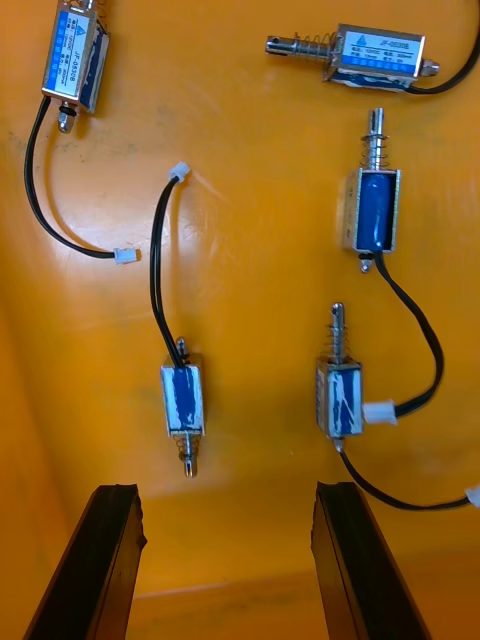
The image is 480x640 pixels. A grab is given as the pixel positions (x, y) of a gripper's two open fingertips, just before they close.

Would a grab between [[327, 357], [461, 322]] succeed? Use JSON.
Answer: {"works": false, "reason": "misses"}

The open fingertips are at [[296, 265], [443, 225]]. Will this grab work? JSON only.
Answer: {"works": true}

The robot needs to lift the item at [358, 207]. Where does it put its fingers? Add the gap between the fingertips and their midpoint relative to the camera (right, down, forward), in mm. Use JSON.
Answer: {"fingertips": [[312, 235], [421, 205]], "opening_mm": 43, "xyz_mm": [53, -35, 151]}

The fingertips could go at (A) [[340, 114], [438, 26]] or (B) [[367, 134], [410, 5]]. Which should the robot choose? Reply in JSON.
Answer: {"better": "B", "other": "slips"}

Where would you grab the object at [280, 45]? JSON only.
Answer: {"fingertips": [[351, 120], [371, 9]]}

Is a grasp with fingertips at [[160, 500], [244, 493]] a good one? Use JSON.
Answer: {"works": false, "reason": "misses"}

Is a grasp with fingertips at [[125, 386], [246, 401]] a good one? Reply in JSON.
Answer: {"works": true}

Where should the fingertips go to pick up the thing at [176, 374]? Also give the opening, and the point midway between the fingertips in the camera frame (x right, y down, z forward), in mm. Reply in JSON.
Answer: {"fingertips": [[140, 388], [230, 378]], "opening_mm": 38, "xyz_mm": [-19, 30, 163]}

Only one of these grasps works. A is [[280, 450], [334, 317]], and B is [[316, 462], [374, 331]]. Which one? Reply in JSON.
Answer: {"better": "B", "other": "slips"}

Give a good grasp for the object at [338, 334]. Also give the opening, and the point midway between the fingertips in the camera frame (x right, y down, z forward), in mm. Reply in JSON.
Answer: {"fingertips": [[288, 378], [384, 375]], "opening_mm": 40, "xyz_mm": [44, 28, 163]}

